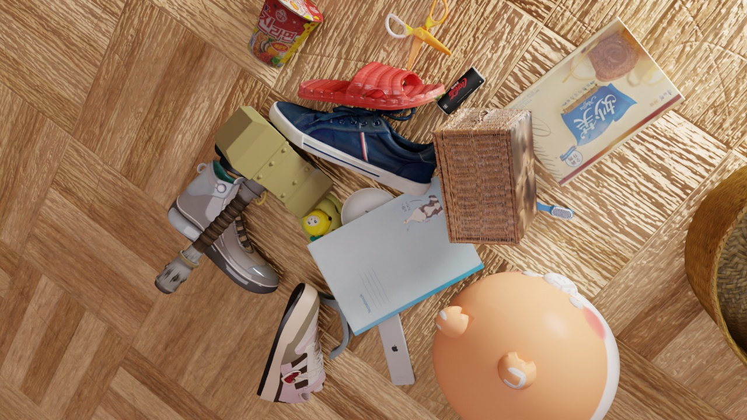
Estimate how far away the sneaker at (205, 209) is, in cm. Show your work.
Opposite edges: (179, 194), (278, 285)
True size parallel to the image plane ≈ 25.2 cm
Size in pixels = √((278 − 179)² + (285 − 194)²) = 134 px
Focal length ≈ 540 px
Depth = focal length × true size ÷ size in pixels = 540 × 25.2 ÷ 134 = 101.6 cm
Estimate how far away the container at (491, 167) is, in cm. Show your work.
Opposite edges: (487, 108), (487, 244)
True size parallel to the image plane ≈ 20.5 cm
Size in pixels = 244 − 108 = 136 px
Depth = focal length × true size ÷ size in pixels = 540 × 20.5 ÷ 136 = 81.4 cm
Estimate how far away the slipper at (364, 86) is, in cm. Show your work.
Opposite edges: (301, 82), (432, 101)
True size parallel to the image plane ≈ 21.3 cm
Size in pixels = √((432 − 301)² + (101 − 82)²) = 132 px
Depth = focal length × true size ÷ size in pixels = 540 × 21.3 ÷ 132 = 87.1 cm
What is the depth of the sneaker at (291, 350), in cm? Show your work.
Opposite edges: (310, 285), (273, 401)
True size parallel to the image plane ≈ 22.6 cm
Size in pixels = √((310 − 273)² + (401 − 285)²) = 122 px
Depth = focal length × true size ÷ size in pixels = 540 × 22.6 ÷ 122 = 100.0 cm
